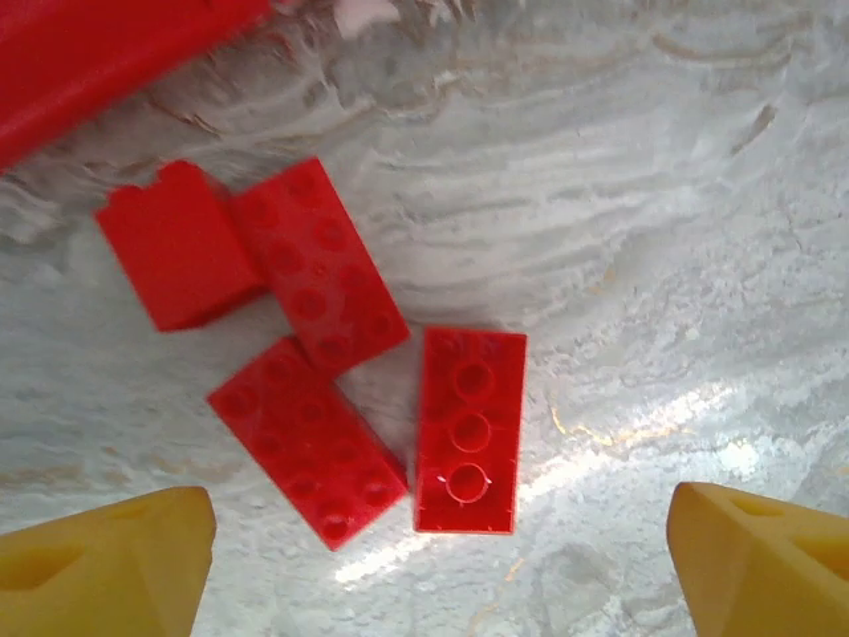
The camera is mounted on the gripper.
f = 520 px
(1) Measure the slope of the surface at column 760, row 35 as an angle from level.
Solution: 0 deg
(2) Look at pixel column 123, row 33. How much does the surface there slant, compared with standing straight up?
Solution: 43 deg
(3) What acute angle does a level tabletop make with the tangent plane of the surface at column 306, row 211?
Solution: 0 deg
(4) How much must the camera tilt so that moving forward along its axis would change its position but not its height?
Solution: 86 deg
